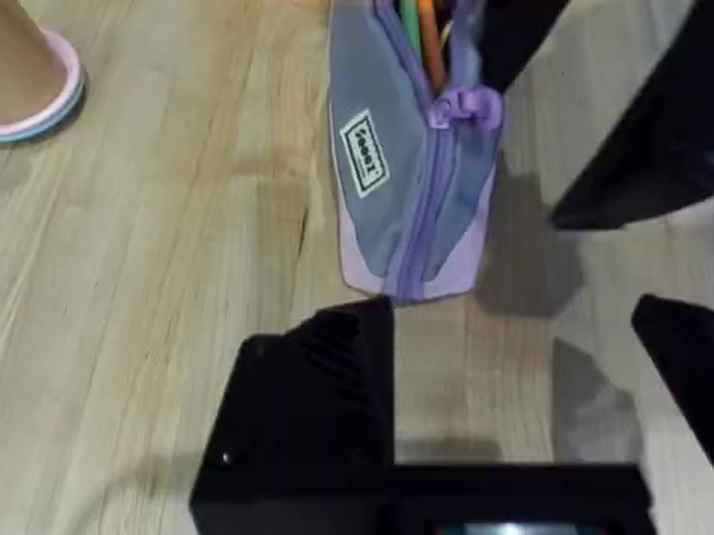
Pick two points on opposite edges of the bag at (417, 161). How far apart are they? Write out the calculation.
True size ≈ 11.6 cm
Opposite edges: (417, 46), (417, 300)
Size in the image = 300 − 46 = 254 px
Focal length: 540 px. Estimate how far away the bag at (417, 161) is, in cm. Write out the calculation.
Depth = focal length × true size / size in the image = 540 × 11.6 / 254 = 24.7 cm
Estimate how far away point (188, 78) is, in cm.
33.7
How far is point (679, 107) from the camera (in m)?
0.150
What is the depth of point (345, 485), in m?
0.084
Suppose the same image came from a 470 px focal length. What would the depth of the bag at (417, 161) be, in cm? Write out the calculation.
Depth = focal length × true size / size in the image = 470 × 11.6 / 254 = 21.5 cm
